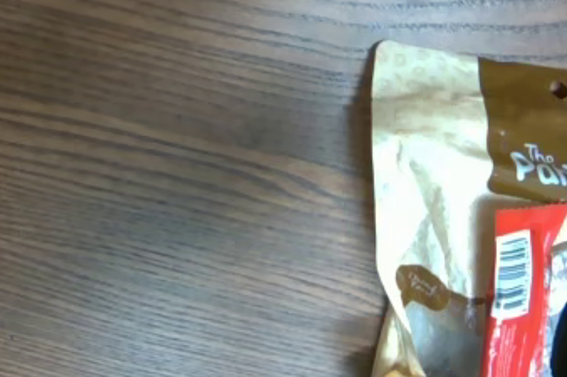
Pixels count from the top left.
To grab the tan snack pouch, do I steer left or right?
right
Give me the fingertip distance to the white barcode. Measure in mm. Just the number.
151
